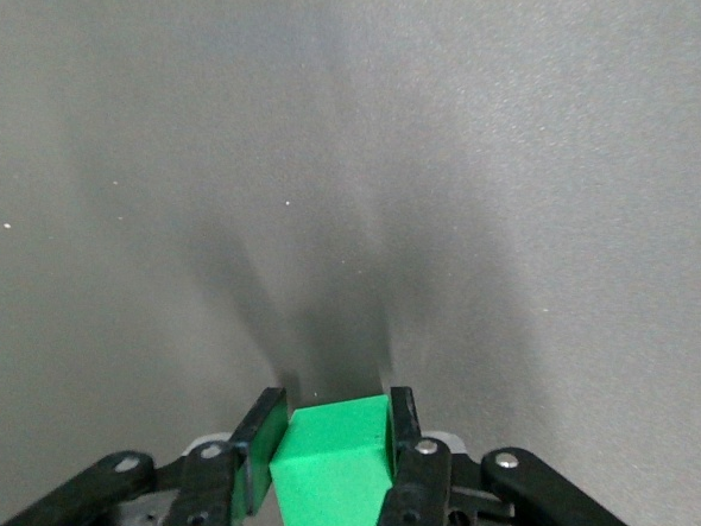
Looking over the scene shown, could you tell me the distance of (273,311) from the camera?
0.174 metres

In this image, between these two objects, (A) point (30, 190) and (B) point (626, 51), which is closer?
(B) point (626, 51)

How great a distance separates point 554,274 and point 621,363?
39mm

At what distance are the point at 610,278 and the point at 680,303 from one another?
0.077 feet

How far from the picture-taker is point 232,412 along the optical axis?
0.184 m

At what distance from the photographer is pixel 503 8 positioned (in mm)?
144

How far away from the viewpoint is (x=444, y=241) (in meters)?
0.159

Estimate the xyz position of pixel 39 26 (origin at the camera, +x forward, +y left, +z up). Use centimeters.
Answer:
(17.3, 11.5, 8.8)

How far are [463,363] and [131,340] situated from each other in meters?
0.131

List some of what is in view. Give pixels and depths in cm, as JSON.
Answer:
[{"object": "green cube", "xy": [333, 468], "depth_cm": 13.2}]

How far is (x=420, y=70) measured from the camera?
0.152 meters

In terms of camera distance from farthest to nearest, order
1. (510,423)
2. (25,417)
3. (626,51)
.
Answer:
(25,417) > (510,423) > (626,51)

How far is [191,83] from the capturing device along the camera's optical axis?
6.55 inches

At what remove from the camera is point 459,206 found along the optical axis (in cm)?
15.6

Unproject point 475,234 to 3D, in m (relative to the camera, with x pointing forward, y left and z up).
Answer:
(0.157, -0.043, 0.010)

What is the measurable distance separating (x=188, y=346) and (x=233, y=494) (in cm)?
9.7

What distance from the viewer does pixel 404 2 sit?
14.9 cm
